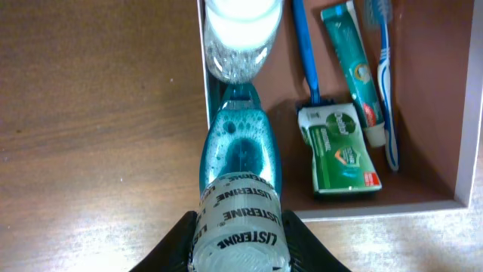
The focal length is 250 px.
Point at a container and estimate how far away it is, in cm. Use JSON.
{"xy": [436, 50], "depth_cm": 21.0}
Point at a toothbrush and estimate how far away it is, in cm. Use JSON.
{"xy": [381, 11], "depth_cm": 24.1}
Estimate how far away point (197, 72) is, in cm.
26.8
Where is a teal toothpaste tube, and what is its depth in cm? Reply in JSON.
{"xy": [339, 18], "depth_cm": 24.8}
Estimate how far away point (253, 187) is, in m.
0.085
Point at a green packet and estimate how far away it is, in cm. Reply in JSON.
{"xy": [344, 174], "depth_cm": 21.7}
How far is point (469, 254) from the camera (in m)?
0.301
